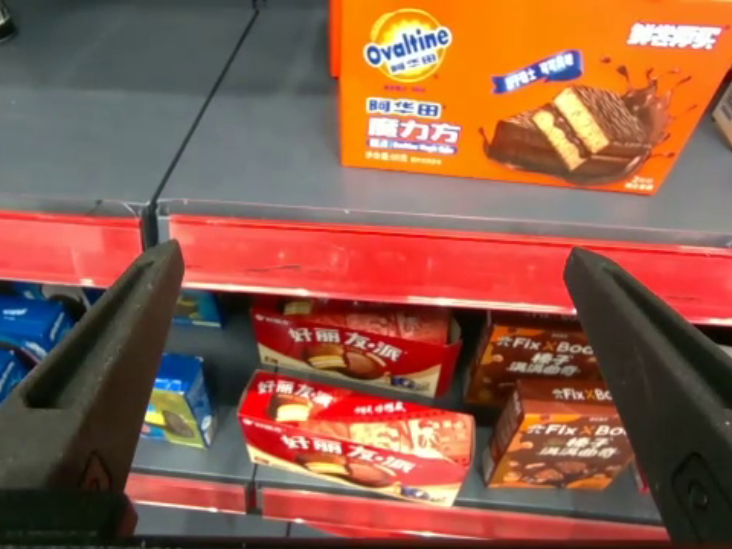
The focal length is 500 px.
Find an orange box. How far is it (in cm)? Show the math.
Position in the image: (543, 92)
Endpoints: (339, 97), (711, 97)
Size in pixels = 711 - 339 = 372 px
Actual size ≈ 16.9 cm
Depth = focal length × actual size / size in pixels = 500 × 16.9 / 372 = 22.7 cm
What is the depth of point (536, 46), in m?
0.216
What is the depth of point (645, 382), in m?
0.089
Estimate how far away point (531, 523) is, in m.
0.528
